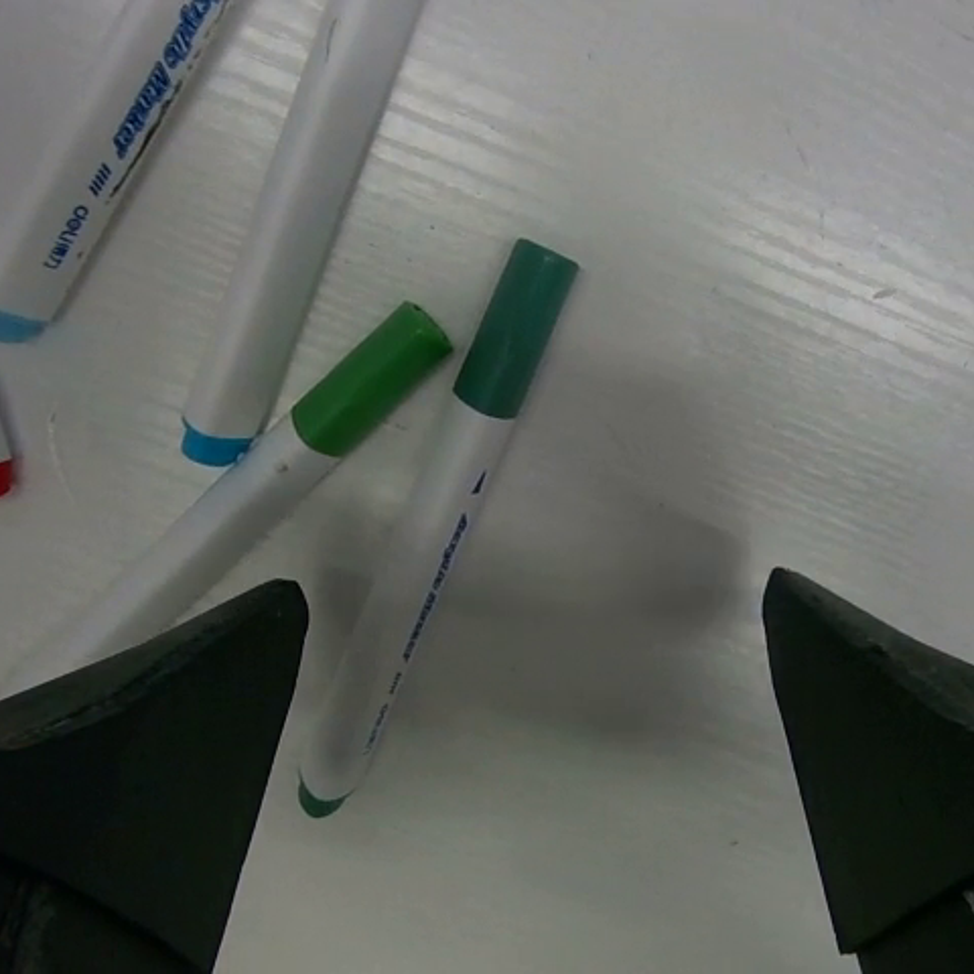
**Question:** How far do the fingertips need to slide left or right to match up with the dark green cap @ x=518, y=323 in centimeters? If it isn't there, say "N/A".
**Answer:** Left: 0.2 centimeters.

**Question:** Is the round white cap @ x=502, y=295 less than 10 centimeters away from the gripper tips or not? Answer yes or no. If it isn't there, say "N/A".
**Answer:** N/A

